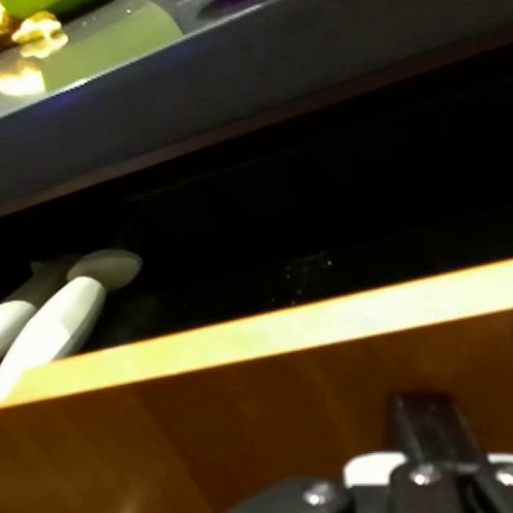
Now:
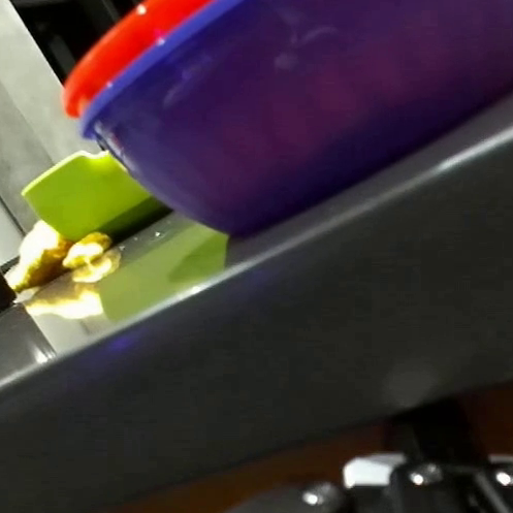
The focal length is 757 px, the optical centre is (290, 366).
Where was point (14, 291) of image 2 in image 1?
out of view
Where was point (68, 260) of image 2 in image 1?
[20, 34]
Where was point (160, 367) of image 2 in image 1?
[206, 62]
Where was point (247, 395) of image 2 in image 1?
[251, 79]
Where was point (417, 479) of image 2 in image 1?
on the gripper
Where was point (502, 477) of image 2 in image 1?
on the gripper
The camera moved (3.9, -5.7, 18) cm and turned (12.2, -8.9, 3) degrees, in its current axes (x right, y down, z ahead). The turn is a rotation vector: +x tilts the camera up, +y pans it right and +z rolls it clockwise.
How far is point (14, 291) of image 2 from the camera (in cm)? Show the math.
Match in image 1: out of view, so can't triangulate
Depth by eye ≈ 79.7 cm
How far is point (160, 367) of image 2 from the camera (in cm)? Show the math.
Match in image 1: (206, 62)
Lens distortion: small
Corrected for the turn = (206, 62) rotated by (-12.2, 8.9, -3) degrees = (315, 240)
Disparity in x = 315 - 160 = 155 px
Pixels from centre = 315 - 290 = 25 px
Depth = (focal length · move right - pixels from centre · move ahead) / disparity = (757 · 3.9 - 25 · 18) / 155 = (2952.3 - 450) / 155 = 2502.3 / 155 = 16.1 cm
